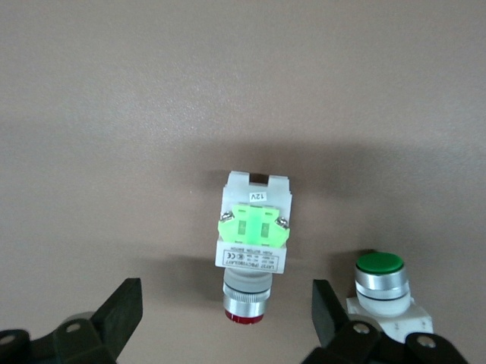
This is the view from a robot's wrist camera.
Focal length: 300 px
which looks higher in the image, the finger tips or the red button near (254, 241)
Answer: The red button near (254, 241)
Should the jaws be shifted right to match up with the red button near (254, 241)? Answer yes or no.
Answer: Yes
